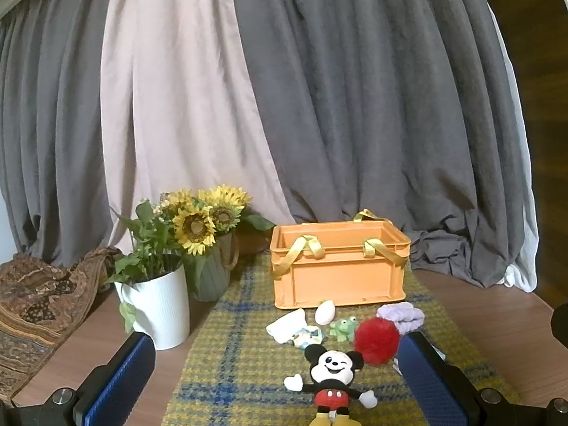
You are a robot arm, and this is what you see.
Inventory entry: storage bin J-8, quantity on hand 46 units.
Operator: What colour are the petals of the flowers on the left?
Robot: The petals of the flowers are yellow.
Operator: I'm trying to tell which is farther from the camera, the red pompom at pixel (376, 341) or the green frog toy at pixel (345, 328).
Robot: The farther one is the green frog toy.
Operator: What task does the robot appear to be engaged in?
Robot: Possibly picking up or sorting small items
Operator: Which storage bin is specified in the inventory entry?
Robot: The inventory entry specifies storage bin J-8.
Operator: Which one is closer up, the Mickey Mouse plush at pixel (331, 387) or the orange crate at pixel (340, 267)?
Robot: The Mickey Mouse plush, it seems.
Operator: Is the breadth of the orange crate at pixel (340, 267) smaller than 50 cm? (yes/no)
Robot: Yes
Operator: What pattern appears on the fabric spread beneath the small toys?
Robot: A plaid pattern
